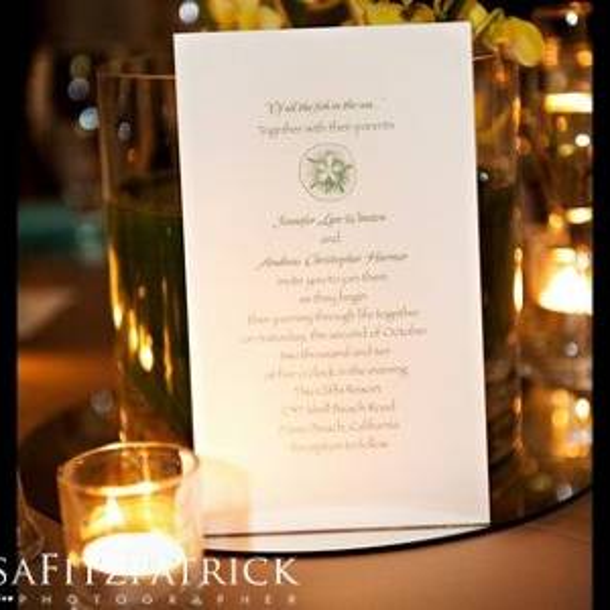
Between the white invitation card and the glass votive candle holder seen at (558,312), the one more in the foreground is the white invitation card.
Between the tall glass vase seen at (499,247) and pixel (566,161), the one more in the foreground is the tall glass vase seen at (499,247).
Measured from the camera, pixel (312,13) is 92.1 cm away.
